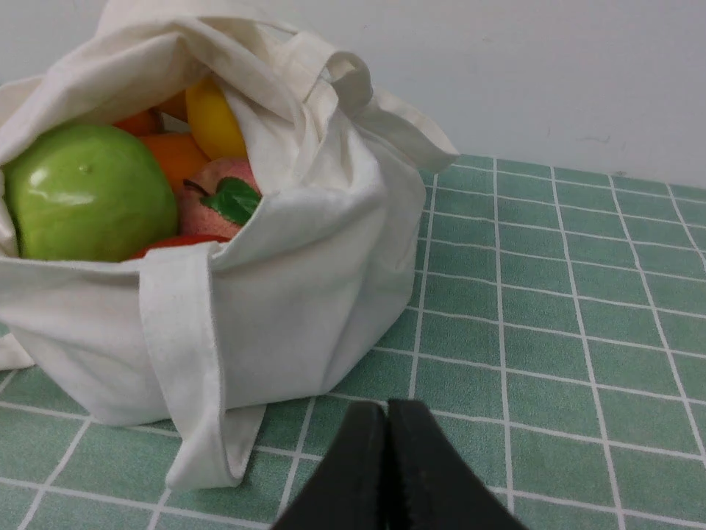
(1) Compare the depth of pixel 181,121 and pixel 632,425; which is closer to the camera?
Solution: pixel 632,425
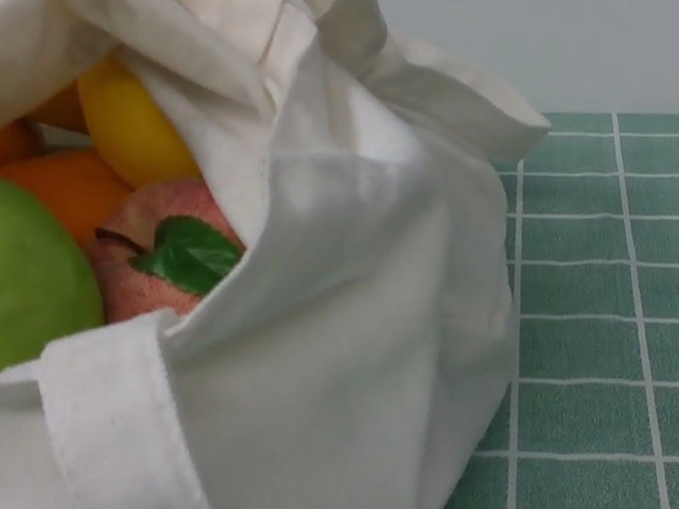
(2) Compare the depth of pixel 165,436 and pixel 253,175; which is closer to the camera?
Solution: pixel 165,436
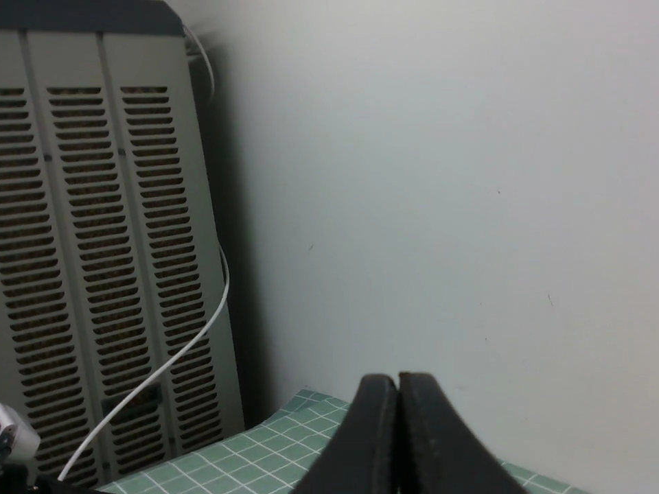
(3) Compare the depth of pixel 158,328 and pixel 589,57; which is closer to the camera?
Solution: pixel 589,57
